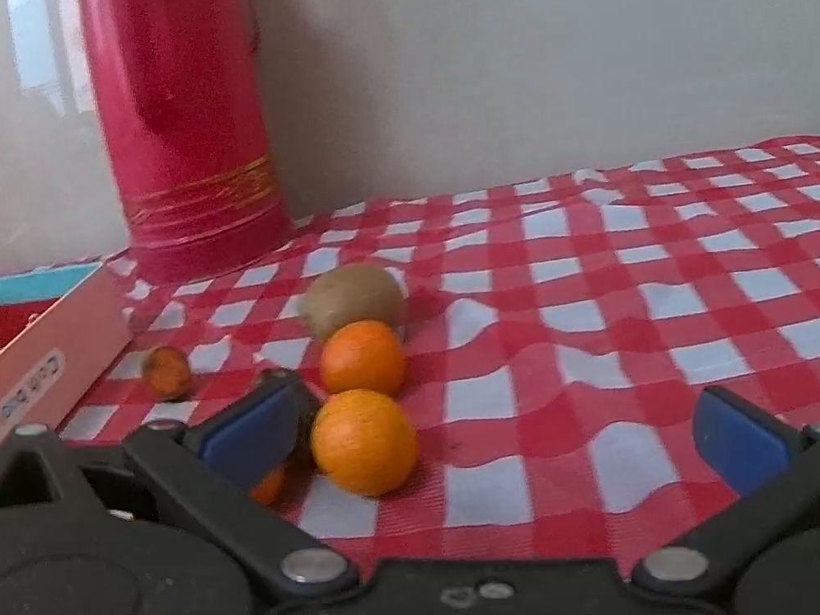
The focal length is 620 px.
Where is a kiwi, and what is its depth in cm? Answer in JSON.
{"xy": [340, 297], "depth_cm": 30.3}
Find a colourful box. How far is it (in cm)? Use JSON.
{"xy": [29, 341], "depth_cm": 25.5}
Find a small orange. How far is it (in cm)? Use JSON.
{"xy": [363, 438], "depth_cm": 20.0}
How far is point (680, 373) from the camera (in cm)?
25.5
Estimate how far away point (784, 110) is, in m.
0.580
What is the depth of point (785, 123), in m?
0.585
